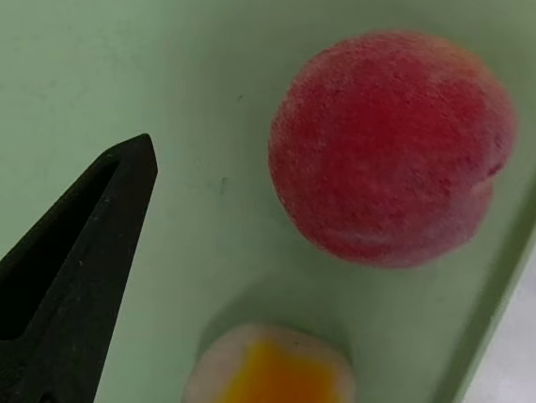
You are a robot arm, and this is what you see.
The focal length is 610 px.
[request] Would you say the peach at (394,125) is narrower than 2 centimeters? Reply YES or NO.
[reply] NO.
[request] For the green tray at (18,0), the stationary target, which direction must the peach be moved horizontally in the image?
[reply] Left.
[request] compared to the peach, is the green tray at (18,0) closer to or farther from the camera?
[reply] Farther.
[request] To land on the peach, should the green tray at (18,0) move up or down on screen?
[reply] Down.
